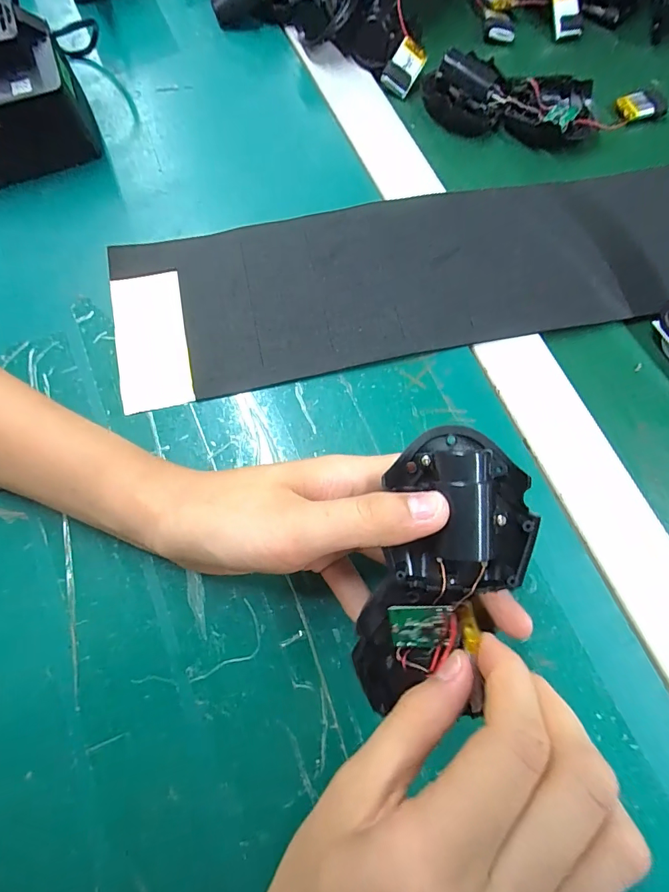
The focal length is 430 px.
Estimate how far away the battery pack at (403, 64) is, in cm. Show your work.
Edge pixels: (418, 45), (389, 92)
Actual size ~ 4.0 cm
Size in the image = sqrt((418 - 389)**2 + (92 - 45)**2) = 55 px
Depth = focal length * actual size / size in the image = 430 * 4.0 / 55 = 31.3 cm
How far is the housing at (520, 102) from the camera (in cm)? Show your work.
Edge pixels: (421, 85), (598, 126)
Actual size ~ 12.3 cm
Size in the image = sqrt((598 - 421)**2 + (126 - 85)**2) = 182 px
Depth = focal length * actual size / size in the image = 430 * 12.3 / 182 = 29.1 cm
